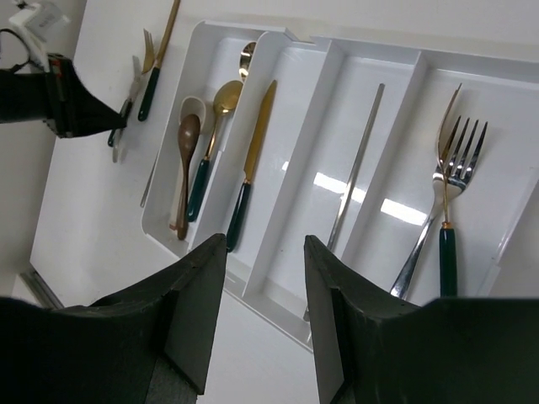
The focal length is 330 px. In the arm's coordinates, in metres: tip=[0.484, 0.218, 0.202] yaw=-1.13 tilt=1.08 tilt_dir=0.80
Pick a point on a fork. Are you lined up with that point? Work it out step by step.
Fork: at (459, 174)
Going straight down, the gripper lands at: (379, 237)
Gap right in the picture ≈ 0.066 m
Gap up in the picture ≈ 0.049 m
Picture right, in the arm's axes = (cos(yaw), sin(yaw)) = (cos(-1.13), sin(-1.13)) = (0.427, -0.904)
Picture up, in the arm's axes = (-sin(yaw), cos(yaw)) = (0.904, 0.427)
Move = gap right * picture right + gap up * picture up = 0.066 * (0.427, -0.904) + 0.049 * (0.904, 0.427) = (0.072, -0.039) m
Goal = tip + move = (0.484, 0.218) + (0.072, -0.039) = (0.556, 0.179) m
Length of the move = sqrt(0.072^2 + (-0.039)^2) = 0.082 m
Lined up (within 0.02 m)? 0.082 >= 0.02, so no
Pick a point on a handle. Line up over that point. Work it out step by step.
Handle: at (240, 209)
Going straight down, the gripper lands at: (379, 237)
Gap right in the picture ≈ -0.150 m
Gap up in the picture ≈ 0.029 m
Picture right, in the arm's axes = (cos(yaw), sin(yaw)) = (cos(-1.13), sin(-1.13)) = (0.427, -0.904)
Picture up, in the arm's axes = (-sin(yaw), cos(yaw)) = (0.904, 0.427)
Move = gap right * picture right + gap up * picture up = -0.150 * (0.427, -0.904) + 0.029 * (0.904, 0.427) = (-0.038, 0.148) m
Goal = tip + move = (0.484, 0.218) + (-0.038, 0.148) = (0.446, 0.366) m
Length of the move = sqrt((-0.038)^2 + 0.148^2) = 0.153 m
Lined up already (within 0.02 m)? 0.153 >= 0.02, so no
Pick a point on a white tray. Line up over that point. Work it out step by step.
White tray: at (328, 77)
Going straight down, the gripper lands at: (379, 237)
Gap right in the picture ≈ -0.037 m
Gap up in the picture ≈ 0.150 m
Picture right, in the arm's axes = (cos(yaw), sin(yaw)) = (cos(-1.13), sin(-1.13)) = (0.427, -0.904)
Picture up, in the arm's axes = (-sin(yaw), cos(yaw)) = (0.904, 0.427)
Move = gap right * picture right + gap up * picture up = -0.037 * (0.427, -0.904) + 0.150 * (0.904, 0.427) = (0.120, 0.097) m
Goal = tip + move = (0.484, 0.218) + (0.120, 0.097) = (0.604, 0.315) m
Length of the move = sqrt(0.120^2 + 0.097^2) = 0.154 m
Lined up already (within 0.02 m)? 0.154 >= 0.02, so no
